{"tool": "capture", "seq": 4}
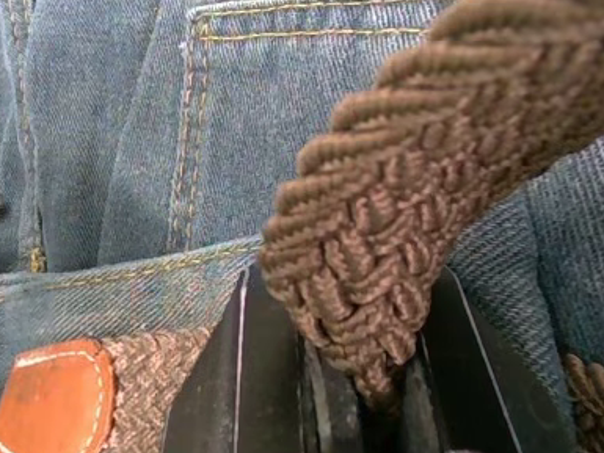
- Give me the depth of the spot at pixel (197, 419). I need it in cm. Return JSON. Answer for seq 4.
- {"answer_cm": 6.4}
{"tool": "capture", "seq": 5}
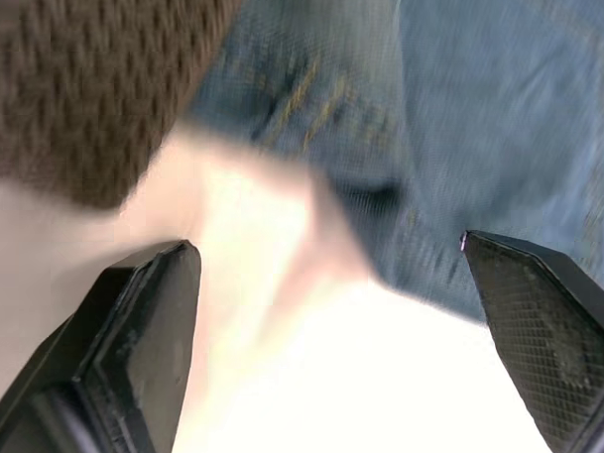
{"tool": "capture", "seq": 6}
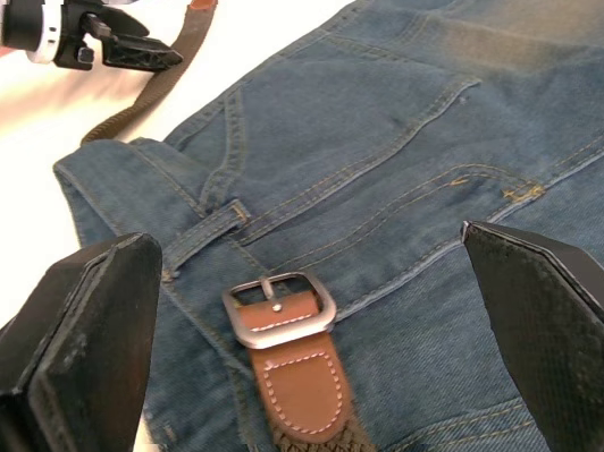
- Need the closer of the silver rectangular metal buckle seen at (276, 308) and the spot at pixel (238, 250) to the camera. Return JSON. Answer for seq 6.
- {"answer": "silver rectangular metal buckle seen at (276, 308)"}
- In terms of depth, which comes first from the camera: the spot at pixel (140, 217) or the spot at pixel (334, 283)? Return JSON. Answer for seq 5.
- {"answer": "spot at pixel (140, 217)"}
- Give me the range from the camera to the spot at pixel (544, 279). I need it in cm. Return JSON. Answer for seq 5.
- {"answer_cm": 6.9}
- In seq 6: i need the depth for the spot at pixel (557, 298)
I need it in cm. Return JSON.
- {"answer_cm": 7.1}
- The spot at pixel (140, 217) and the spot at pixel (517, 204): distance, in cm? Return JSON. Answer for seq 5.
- {"answer_cm": 13.6}
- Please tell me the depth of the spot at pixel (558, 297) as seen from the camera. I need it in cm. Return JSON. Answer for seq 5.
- {"answer_cm": 6.5}
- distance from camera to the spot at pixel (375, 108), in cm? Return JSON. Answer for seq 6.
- {"answer_cm": 30.2}
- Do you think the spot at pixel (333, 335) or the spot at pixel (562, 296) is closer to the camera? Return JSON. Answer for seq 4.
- {"answer": "spot at pixel (333, 335)"}
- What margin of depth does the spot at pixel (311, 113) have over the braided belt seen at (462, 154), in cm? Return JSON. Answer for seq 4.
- {"answer_cm": 5.8}
